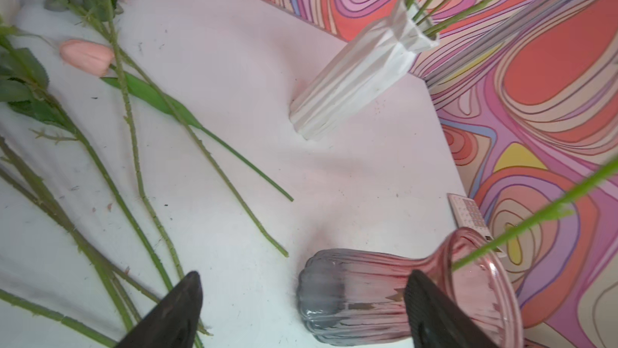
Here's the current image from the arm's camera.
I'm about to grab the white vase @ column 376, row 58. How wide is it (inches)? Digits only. 3.0
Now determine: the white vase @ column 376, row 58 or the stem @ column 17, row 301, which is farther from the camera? white vase
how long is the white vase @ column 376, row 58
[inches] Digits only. 9.2
